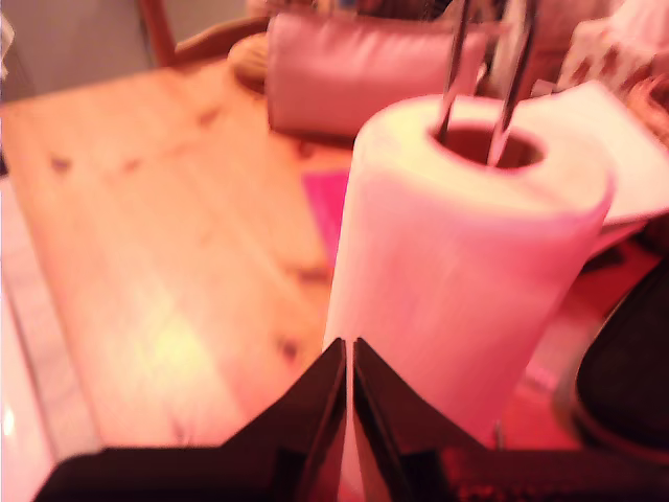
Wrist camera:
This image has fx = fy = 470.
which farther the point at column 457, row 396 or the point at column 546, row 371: The point at column 546, row 371.
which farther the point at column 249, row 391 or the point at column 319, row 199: The point at column 319, row 199.
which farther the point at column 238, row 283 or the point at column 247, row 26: The point at column 247, row 26.
